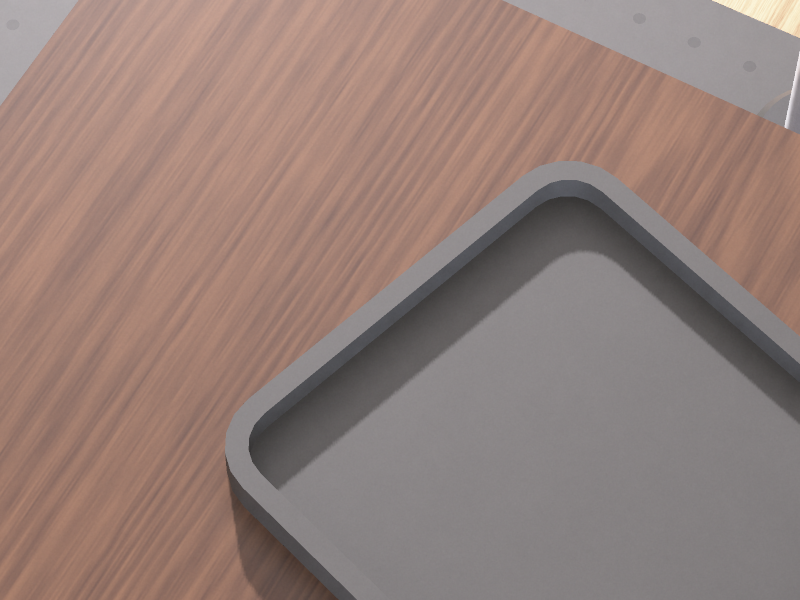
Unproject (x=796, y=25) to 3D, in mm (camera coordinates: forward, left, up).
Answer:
(2522, -325, 225)

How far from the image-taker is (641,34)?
1.50m

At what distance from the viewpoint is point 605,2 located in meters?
1.50

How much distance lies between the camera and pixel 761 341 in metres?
0.87

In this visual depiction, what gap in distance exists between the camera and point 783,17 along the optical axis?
252.6 centimetres

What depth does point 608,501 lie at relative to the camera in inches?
33.30

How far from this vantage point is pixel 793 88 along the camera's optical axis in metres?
1.38

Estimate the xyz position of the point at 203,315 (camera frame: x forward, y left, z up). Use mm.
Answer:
(878, 56, -4)

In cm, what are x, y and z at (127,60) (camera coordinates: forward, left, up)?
(92.2, 8.2, 7.2)

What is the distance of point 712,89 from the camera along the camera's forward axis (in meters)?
1.48

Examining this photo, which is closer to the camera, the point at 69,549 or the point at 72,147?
the point at 69,549

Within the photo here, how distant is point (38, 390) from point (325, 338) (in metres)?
0.08

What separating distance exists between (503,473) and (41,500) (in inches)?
5.03

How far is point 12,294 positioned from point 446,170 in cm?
13.2

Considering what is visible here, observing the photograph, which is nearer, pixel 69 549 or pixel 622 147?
pixel 69 549

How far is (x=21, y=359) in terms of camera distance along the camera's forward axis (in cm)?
87.1

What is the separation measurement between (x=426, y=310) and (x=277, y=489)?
0.230 ft

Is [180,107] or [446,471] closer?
[446,471]

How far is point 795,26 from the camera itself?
8.273ft

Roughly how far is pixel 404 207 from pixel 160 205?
7.1 cm

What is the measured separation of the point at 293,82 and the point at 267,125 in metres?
0.02
